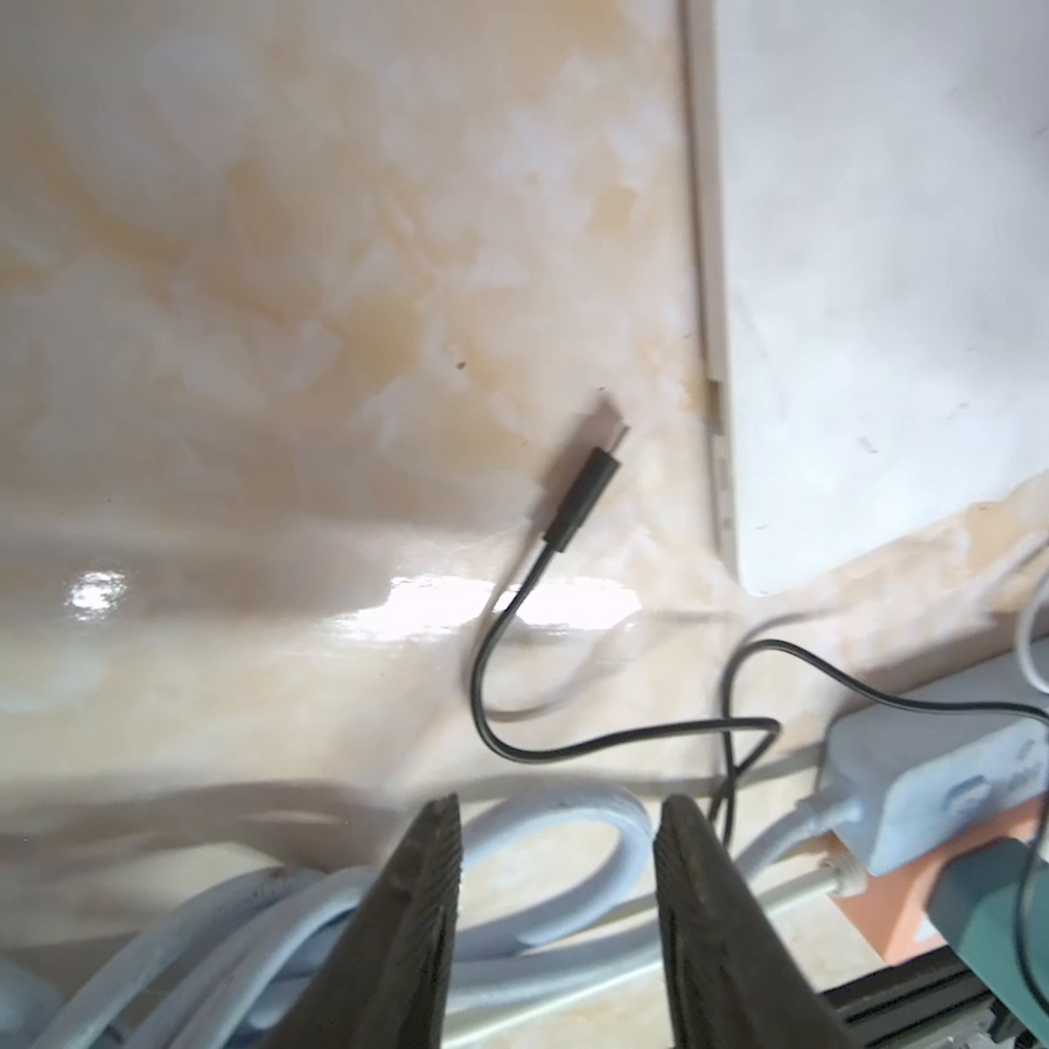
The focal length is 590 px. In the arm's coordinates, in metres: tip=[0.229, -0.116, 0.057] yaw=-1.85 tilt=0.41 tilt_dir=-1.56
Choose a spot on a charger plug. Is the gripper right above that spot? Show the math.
Charger plug: pixel (590, 482)
Going straight down, the gripper lands at: (472, 679)
Gap right in the image ~ 0.027 m
Gap up in the image ~ 0.042 m
Image right, in the arm's axes = (cos(yaw), sin(yaw)) = (cos(-1.85), sin(-1.85)) = (-0.276, -0.961)
Image up, in the arm's axes = (-sin(yaw), cos(yaw)) = (0.961, -0.276)
Move = gap right * image right + gap up * image up = 0.027 * (-0.276, -0.961) + 0.042 * (0.961, -0.276) = (0.033, -0.038) m
New position = tip + move = (0.229, -0.116) + (0.033, -0.038) = (0.262, -0.154) m
Distance to move = sqrt(0.033**2 + (-0.038)**2) = 0.050 m
Lined up (within 0.02 m)? 0.050 >= 0.02, so no
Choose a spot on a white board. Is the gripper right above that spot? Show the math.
White board: pixel (979, 273)
Going straight down, the gripper lands at: (472, 679)
Gap right in the image ~ 0.123 m
Gap up in the image ~ 0.081 m
Image right, in the arm's axes = (cos(yaw), sin(yaw)) = (cos(-1.85), sin(-1.85)) = (-0.276, -0.961)
Image up, in the arm's axes = (-sin(yaw), cos(yaw)) = (0.961, -0.276)
Move = gap right * image right + gap up * image up = 0.123 * (-0.276, -0.961) + 0.081 * (0.961, -0.276) = (0.044, -0.141) m
New position = tip + move = (0.229, -0.116) + (0.044, -0.141) = (0.273, -0.257) m
Distance to move = sqrt(0.044**2 + (-0.141)**2) = 0.148 m
Lined up (within 0.02 m)? 0.148 >= 0.02, so no
